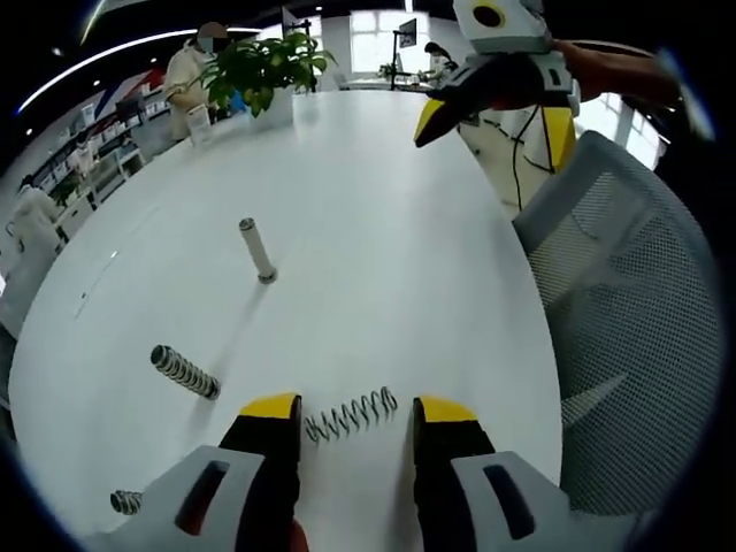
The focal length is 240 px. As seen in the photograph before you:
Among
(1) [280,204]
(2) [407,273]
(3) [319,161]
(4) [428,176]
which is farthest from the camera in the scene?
(3) [319,161]

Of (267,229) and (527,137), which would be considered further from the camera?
(527,137)

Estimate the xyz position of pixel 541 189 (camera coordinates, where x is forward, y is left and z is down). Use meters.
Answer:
(0.210, -0.210, -0.114)

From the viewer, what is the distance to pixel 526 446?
10.3 centimetres

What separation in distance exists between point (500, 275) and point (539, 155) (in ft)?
11.62

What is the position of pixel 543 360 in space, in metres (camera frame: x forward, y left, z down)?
(0.140, -0.137, 0.056)

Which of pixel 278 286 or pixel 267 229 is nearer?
pixel 278 286

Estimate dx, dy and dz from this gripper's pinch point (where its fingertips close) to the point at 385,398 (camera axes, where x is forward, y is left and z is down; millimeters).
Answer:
(18, -11, 8)

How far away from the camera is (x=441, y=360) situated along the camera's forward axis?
14.8cm

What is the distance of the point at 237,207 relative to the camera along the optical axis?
0.907 feet

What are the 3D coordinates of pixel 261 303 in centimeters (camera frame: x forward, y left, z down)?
(18.0, 7.9, 1.3)

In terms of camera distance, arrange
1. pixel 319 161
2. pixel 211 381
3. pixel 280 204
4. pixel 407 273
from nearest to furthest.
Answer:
pixel 211 381, pixel 407 273, pixel 280 204, pixel 319 161

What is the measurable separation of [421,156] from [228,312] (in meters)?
0.37

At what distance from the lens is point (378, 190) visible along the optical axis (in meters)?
0.28

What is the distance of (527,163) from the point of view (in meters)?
2.46

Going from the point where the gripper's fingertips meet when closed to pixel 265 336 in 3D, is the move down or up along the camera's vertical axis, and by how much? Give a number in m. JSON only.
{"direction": "up", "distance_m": 0.023}

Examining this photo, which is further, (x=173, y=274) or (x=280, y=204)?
(x=280, y=204)

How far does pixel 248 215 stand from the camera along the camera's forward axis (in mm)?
261

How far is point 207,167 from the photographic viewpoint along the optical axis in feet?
1.35

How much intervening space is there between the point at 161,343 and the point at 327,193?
0.24 meters

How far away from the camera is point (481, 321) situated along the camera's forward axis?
165 millimetres

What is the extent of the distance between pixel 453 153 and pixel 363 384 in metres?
0.43

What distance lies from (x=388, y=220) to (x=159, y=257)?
0.930 ft

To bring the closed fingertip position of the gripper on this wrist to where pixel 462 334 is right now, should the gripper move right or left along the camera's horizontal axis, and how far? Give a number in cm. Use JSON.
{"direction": "right", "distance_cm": 6.8}

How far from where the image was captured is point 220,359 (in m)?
0.15

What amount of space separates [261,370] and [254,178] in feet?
1.02

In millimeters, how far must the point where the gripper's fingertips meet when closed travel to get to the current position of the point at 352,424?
24
